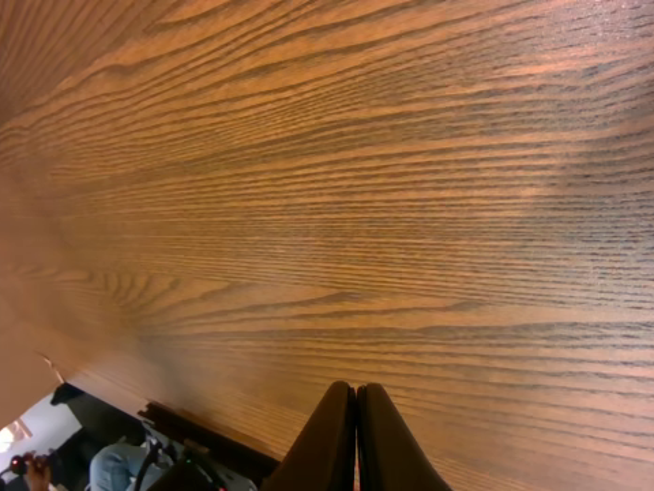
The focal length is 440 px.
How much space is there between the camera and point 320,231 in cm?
24.0

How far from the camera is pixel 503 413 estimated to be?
221 millimetres

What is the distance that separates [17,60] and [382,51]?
0.333 metres

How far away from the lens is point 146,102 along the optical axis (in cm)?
28.1

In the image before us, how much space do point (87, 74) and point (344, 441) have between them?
0.324 meters

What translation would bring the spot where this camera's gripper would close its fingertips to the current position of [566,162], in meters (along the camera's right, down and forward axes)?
(0.077, -0.063, 0.053)

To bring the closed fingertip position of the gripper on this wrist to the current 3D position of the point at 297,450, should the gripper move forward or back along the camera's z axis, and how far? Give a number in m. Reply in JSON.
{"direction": "back", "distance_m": 0.031}

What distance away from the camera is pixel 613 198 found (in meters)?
0.143

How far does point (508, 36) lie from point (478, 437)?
20.3 cm

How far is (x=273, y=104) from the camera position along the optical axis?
21.7 centimetres

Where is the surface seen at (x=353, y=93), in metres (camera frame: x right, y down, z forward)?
(0.011, -0.064, 0.187)

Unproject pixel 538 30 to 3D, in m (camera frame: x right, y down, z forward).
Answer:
(0.067, -0.068, 0.134)

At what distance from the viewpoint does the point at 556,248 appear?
0.164 metres

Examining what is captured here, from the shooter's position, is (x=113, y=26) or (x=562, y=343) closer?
(x=562, y=343)

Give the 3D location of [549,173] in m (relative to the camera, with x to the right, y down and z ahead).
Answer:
(0.080, -0.026, 0.152)

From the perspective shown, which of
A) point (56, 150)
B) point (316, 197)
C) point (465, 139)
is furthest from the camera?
point (56, 150)

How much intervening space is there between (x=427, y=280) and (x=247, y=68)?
13.5cm

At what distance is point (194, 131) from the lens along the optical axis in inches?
10.42

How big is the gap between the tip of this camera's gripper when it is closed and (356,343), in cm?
17.4

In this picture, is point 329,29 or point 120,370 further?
point 120,370

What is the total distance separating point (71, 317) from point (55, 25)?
1.444 feet

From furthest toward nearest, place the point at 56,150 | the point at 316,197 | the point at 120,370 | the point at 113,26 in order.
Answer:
the point at 120,370, the point at 56,150, the point at 113,26, the point at 316,197

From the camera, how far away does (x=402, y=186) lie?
19.3cm

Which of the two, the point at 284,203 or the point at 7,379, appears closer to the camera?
the point at 284,203

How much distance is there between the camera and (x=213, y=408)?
1.527 feet

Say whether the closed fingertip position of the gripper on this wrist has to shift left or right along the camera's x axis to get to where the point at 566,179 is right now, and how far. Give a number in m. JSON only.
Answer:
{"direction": "right", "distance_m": 0.078}

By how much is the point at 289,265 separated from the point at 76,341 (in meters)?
0.546
